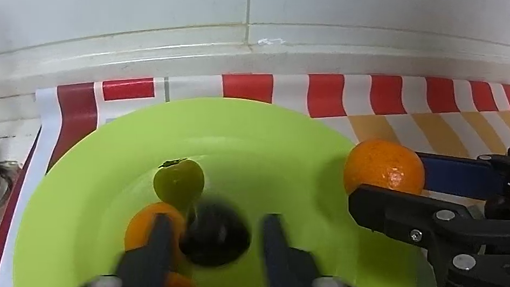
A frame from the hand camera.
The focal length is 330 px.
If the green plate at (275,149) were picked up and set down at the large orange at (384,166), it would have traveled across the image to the right.
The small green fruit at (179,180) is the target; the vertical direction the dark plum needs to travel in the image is up.
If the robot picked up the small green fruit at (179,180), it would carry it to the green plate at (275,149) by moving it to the right in the frame.
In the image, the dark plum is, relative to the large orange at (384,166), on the left.
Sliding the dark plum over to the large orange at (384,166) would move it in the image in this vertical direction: up.
